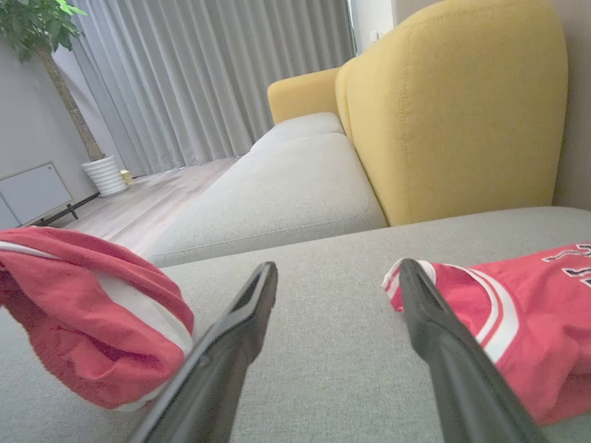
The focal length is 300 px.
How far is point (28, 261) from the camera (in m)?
0.19
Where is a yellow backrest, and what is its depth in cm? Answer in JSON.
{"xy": [452, 109], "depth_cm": 49.4}
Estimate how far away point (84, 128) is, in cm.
292.5
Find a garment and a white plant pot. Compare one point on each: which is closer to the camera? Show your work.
Garment: pixel (96, 305), depth ~ 20.6 cm
White plant pot: pixel (102, 170), depth ~ 303.1 cm
Comparison: 20.6 < 303.1
Closer: garment
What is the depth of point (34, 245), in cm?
19.9
